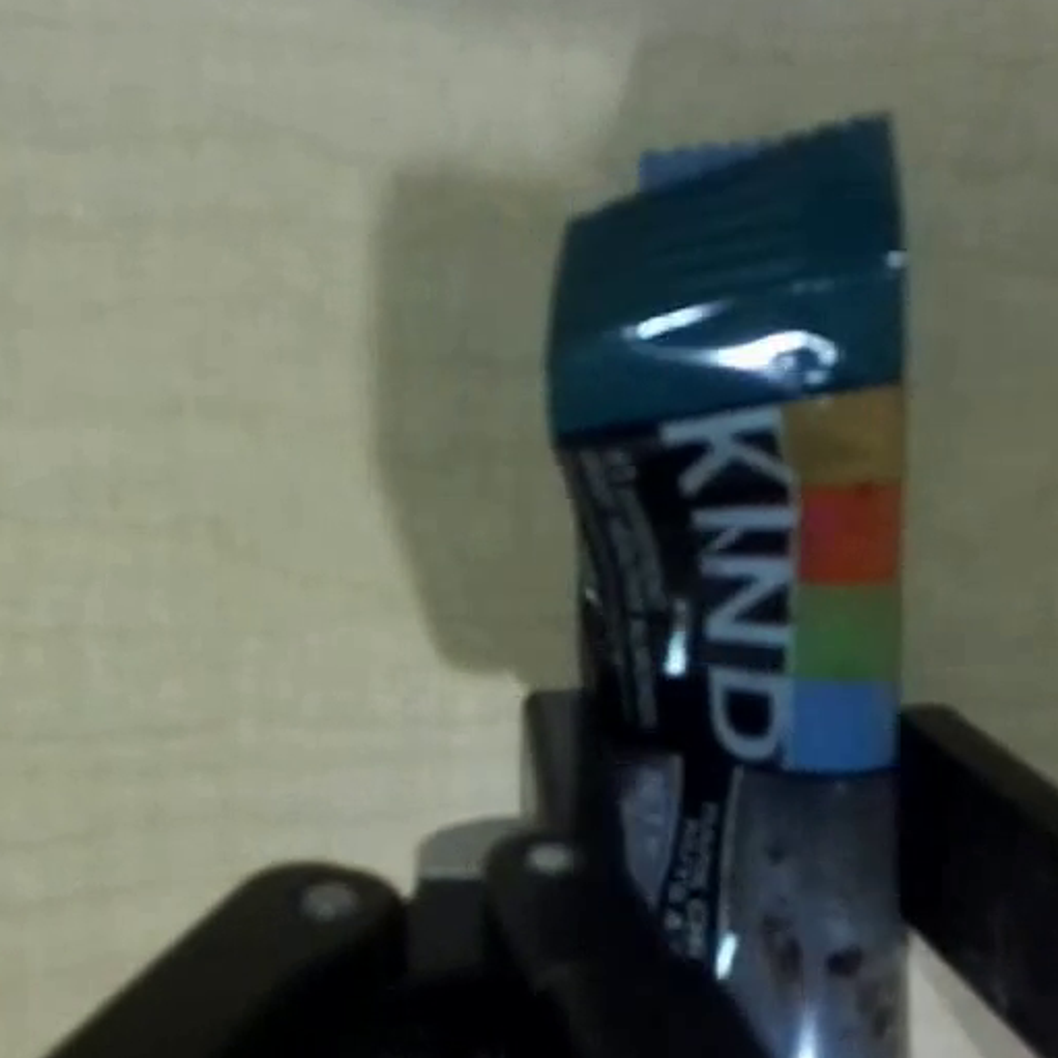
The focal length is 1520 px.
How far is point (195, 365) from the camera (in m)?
0.178
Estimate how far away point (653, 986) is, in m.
0.102
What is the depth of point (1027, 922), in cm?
11.9
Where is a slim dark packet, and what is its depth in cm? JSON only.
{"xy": [723, 361], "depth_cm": 12.4}
